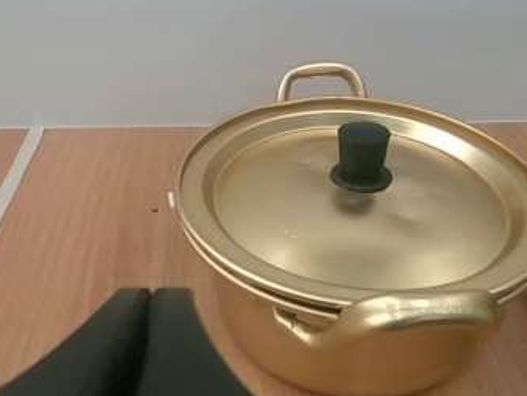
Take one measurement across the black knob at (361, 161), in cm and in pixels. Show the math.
Real size ≈ 3.1 cm
Edge pixels: (361, 122), (361, 190)
Size in pixels = 190 − 122 = 68 px
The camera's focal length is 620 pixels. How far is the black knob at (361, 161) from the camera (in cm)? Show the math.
Depth = focal length × real size / size in pixels = 620 × 3.1 / 68 = 28.3 cm
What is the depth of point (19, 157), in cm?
45.8
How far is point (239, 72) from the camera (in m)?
0.48
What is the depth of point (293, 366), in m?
0.26
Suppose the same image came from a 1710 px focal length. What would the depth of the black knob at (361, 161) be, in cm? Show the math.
Depth = focal length × real size / size in pixels = 1710 × 3.1 / 68 = 78.0 cm
